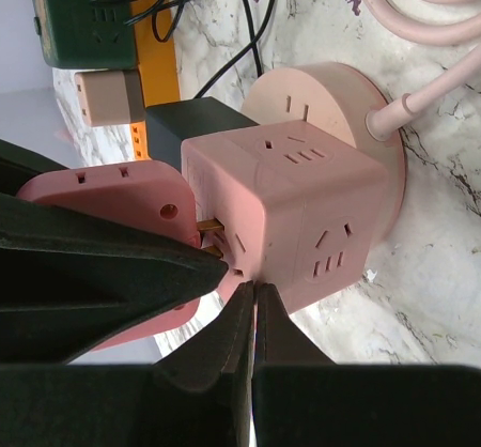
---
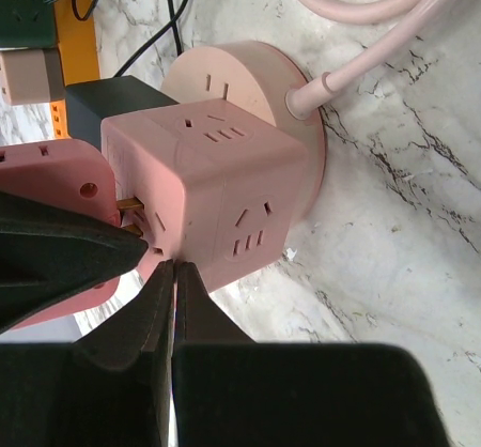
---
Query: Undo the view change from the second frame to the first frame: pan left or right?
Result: right
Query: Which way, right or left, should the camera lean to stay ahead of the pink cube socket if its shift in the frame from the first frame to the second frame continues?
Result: left
